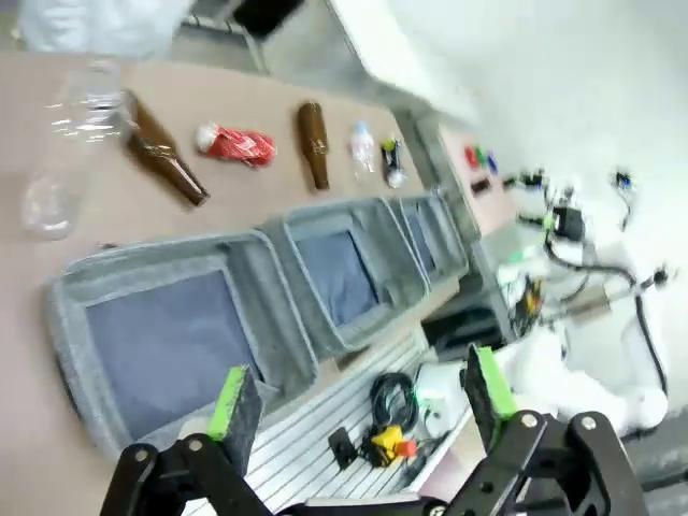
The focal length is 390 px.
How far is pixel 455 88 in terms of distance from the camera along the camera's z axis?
2.347 meters

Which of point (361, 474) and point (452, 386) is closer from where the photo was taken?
point (361, 474)

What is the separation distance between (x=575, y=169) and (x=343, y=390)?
2968 millimetres

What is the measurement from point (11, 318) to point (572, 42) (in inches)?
145.37

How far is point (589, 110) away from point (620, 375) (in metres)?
2.335

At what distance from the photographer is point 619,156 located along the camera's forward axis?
8.383 ft

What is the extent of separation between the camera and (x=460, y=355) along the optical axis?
7.596 feet

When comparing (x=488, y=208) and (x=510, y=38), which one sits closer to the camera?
(x=488, y=208)

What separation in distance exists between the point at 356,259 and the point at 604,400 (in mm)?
657

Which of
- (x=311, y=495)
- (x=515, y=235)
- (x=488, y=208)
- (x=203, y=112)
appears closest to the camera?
(x=203, y=112)

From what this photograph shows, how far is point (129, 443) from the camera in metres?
0.346

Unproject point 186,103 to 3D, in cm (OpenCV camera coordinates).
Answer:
(-25.6, -25.9, 56.1)

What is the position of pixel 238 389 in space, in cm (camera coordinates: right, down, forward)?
(-3.6, 4.3, 12.4)

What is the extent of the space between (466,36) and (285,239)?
295.1 cm

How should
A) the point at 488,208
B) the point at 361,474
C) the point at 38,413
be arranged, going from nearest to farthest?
the point at 38,413 < the point at 361,474 < the point at 488,208

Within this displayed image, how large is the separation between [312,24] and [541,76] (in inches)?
81.28

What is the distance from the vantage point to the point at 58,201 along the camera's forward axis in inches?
14.52

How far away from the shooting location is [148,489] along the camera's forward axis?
82mm

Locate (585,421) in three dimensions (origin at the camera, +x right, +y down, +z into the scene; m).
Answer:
(0.068, 0.044, 0.089)

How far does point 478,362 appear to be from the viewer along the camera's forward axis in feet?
0.424

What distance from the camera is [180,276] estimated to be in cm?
46.7

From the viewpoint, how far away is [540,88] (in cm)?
278.6

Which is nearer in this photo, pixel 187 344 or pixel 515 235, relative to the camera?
pixel 187 344
